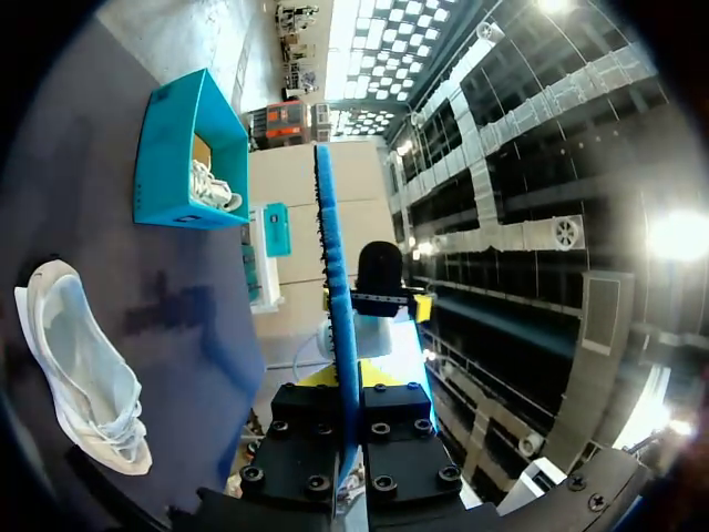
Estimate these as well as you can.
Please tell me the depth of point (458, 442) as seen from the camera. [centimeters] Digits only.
503.2
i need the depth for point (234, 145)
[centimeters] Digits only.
60.3
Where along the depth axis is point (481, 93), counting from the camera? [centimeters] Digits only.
312.6
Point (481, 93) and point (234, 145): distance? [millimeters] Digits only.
5014
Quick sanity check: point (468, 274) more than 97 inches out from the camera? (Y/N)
Y
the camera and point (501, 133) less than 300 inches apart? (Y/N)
Y
